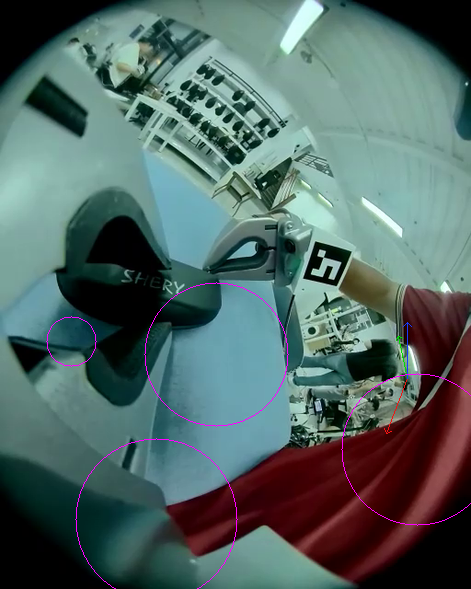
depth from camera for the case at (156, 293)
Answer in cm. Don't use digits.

Ten centimetres.

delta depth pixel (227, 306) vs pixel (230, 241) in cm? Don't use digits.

Eight centimetres.

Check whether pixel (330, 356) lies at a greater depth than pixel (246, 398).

Yes.

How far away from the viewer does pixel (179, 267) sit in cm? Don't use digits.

Twelve centimetres.

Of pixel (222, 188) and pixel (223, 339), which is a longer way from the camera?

Pixel (222, 188).

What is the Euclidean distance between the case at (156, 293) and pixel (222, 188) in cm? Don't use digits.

Three hundred twenty-five centimetres.

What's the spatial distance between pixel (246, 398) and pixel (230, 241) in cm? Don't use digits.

Twenty-three centimetres.

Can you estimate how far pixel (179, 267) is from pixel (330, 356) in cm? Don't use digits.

Two hundred thirteen centimetres.

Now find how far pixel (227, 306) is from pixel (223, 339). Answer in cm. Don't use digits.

Six centimetres.

